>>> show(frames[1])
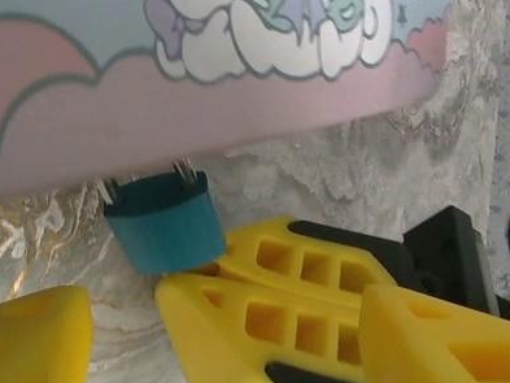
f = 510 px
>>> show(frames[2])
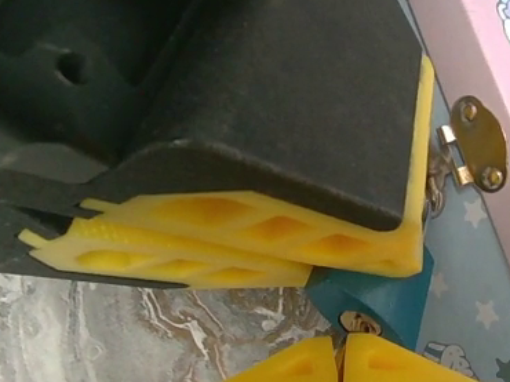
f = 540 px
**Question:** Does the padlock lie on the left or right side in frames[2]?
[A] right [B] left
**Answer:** [A] right

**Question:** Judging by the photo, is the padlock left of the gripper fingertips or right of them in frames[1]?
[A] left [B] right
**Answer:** [A] left

